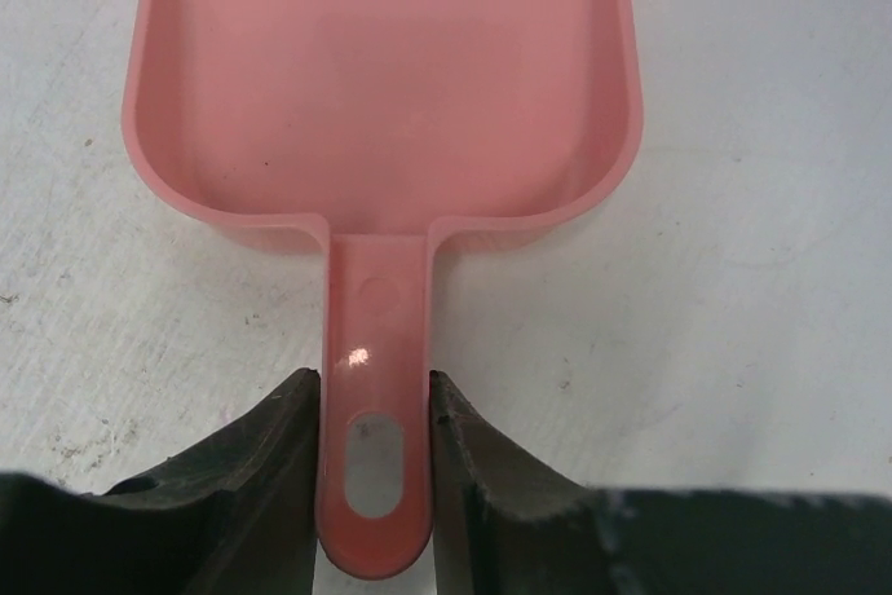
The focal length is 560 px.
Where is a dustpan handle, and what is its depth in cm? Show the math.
Pixel: (378, 265)
Opposite edges: (373, 236), (373, 578)
Size in pixels = 578 - 236 = 342 px
Actual size ~ 7.5 cm
Distance = focal length * actual size / size in pixels = 560 * 7.5 / 342 = 12.3 cm
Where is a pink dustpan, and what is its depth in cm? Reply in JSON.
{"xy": [389, 128], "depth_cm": 17.3}
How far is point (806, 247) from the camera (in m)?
0.170
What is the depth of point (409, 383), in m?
0.128
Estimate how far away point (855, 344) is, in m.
0.166
